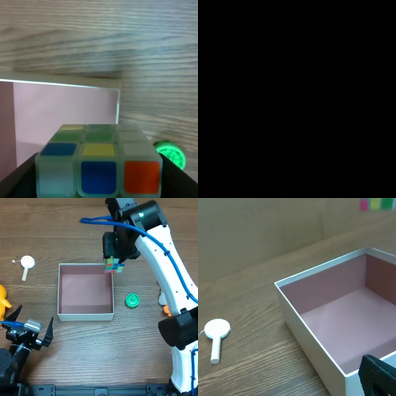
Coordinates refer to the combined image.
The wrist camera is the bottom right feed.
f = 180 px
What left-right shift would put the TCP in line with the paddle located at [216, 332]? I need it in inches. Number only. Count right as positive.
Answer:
-4.4
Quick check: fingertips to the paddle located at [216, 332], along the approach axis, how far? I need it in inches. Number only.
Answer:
8.3
